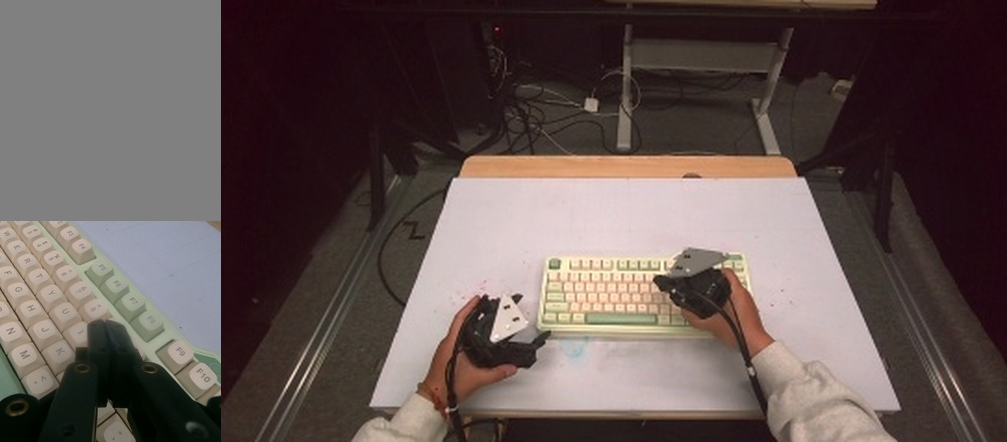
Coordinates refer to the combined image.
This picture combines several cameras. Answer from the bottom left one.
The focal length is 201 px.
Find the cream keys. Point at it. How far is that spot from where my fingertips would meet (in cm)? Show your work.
Where the fingertips would meet: at (103, 342), depth ≈ 11.2 cm
Cream keys: at (32, 313), depth ≈ 13.5 cm
Ahead = object depth - fingertip depth = 13.5 - 11.2 = 2.3 cm
Right of the fingertips ≈ -4.6 cm
Down from the fingertips ≈ -1.9 cm
Straight-line distance = √(ahead² + right² + down²) = √(2.3² + (-4.6)² + (-1.9)²) = 5.5 cm
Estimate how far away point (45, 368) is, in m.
0.120
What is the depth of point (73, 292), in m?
0.146
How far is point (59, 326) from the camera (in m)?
0.136
